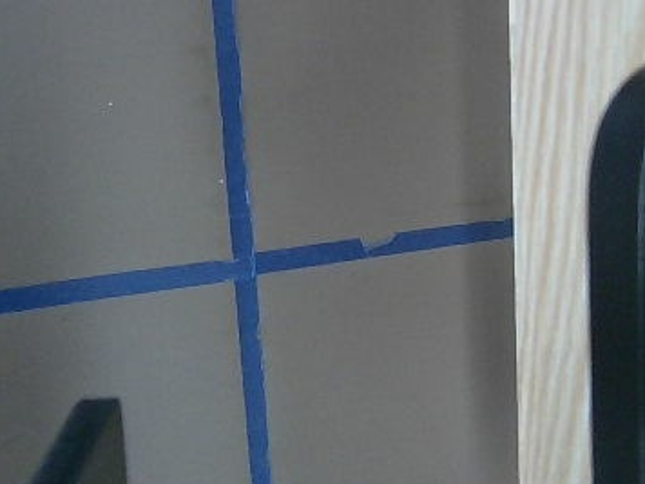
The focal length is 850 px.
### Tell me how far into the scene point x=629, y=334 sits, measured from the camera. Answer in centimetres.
12.5 centimetres.

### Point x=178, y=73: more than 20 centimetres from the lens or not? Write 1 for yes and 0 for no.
1

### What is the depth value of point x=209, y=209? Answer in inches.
13.9 inches.

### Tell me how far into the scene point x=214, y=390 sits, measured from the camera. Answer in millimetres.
371 millimetres.

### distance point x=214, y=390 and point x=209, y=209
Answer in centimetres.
8.0 centimetres.

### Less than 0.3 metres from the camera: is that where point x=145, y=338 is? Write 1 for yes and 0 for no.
0

